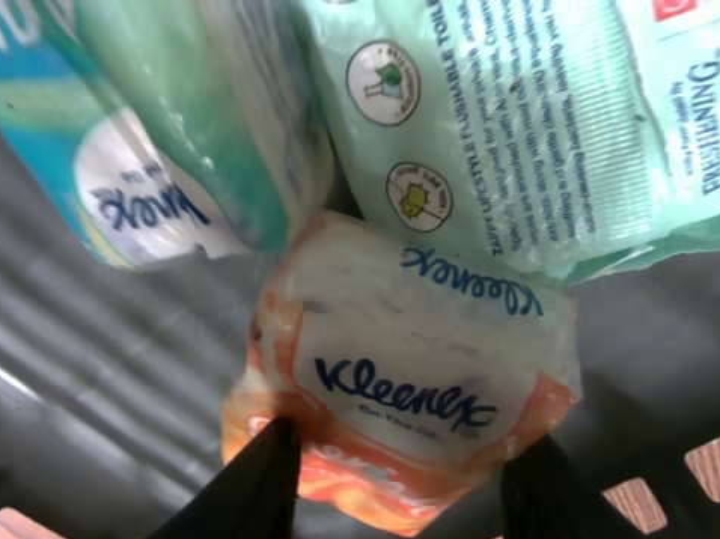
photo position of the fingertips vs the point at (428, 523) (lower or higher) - Higher.
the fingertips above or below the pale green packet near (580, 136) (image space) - Below.
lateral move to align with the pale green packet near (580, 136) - Right 3.1 cm.
